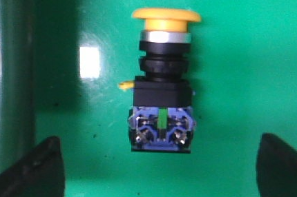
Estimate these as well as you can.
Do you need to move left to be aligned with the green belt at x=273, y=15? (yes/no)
no
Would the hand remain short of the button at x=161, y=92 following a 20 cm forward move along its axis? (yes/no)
no
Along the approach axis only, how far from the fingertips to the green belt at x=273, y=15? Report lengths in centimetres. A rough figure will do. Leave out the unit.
13
